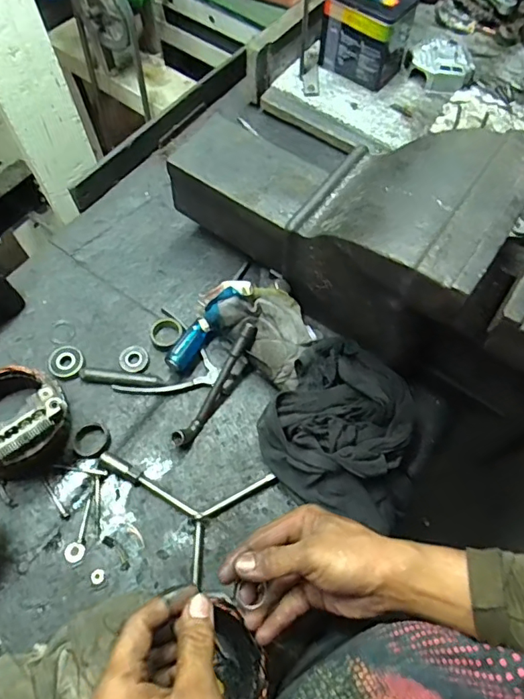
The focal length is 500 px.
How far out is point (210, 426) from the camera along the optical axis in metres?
0.61

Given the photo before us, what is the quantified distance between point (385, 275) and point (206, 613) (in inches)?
11.58

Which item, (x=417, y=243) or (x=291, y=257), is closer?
(x=417, y=243)

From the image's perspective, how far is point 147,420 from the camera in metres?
0.62

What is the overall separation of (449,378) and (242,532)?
11.49 inches

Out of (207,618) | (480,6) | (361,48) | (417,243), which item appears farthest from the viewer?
(480,6)

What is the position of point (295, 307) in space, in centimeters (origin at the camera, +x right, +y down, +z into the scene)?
(4.0, -4.9, 57.4)

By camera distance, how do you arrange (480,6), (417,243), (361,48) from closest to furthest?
(417,243) < (361,48) < (480,6)

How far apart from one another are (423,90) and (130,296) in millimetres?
609

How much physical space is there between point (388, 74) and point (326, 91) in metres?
0.11

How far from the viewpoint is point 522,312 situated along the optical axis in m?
0.36

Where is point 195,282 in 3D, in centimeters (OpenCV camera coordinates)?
(-9.3, -9.6, 69.6)

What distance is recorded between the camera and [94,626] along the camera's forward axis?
1.578 feet

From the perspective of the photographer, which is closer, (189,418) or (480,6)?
(189,418)

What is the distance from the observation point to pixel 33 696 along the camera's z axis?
18.69 inches

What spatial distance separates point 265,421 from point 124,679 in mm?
300

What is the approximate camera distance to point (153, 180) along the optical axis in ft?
2.53

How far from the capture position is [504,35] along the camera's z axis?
0.88m

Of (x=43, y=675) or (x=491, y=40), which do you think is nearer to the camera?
(x=43, y=675)

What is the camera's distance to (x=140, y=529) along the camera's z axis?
22.22 inches

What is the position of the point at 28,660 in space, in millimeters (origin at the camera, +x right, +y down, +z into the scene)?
(-225, 298, 504)

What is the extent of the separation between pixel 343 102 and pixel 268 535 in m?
0.70

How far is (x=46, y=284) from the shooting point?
685 mm
